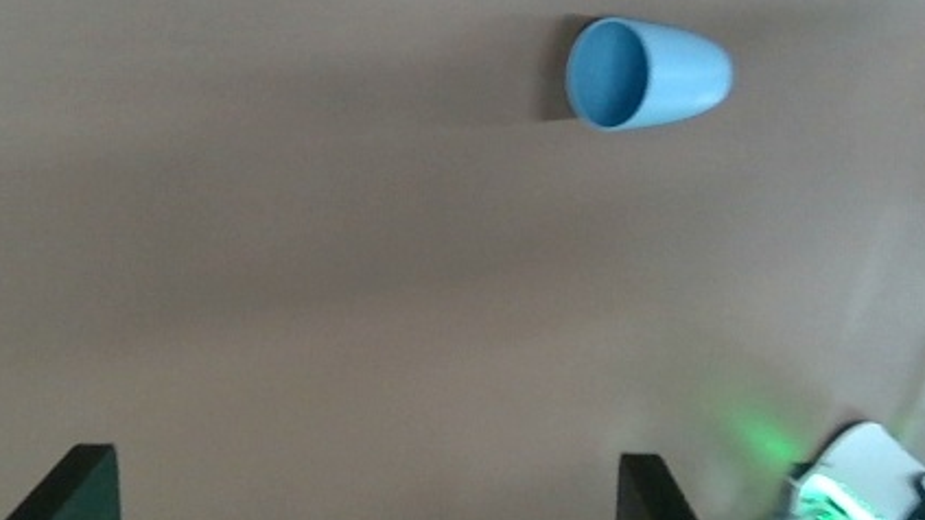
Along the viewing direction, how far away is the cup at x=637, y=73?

The cup at x=637, y=73 sits about 61.6 centimetres away.

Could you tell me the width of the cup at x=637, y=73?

About 7.0 centimetres.

